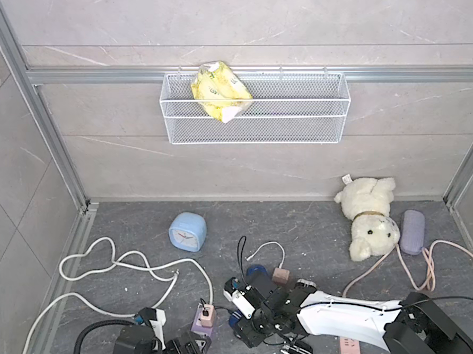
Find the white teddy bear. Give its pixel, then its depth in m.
(375, 230), 1.048 m
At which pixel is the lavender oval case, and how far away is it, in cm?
(412, 238), 109.6 cm
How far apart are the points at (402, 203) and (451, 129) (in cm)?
25.9
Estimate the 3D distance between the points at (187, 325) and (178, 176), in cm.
47.9
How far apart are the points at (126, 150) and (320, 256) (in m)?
0.64
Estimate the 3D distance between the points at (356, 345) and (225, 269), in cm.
39.5
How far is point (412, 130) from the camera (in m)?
1.08
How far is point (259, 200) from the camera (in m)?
1.23
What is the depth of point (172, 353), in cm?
72.6
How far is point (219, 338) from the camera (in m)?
0.93
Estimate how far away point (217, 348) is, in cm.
92.1
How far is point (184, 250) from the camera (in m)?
1.10
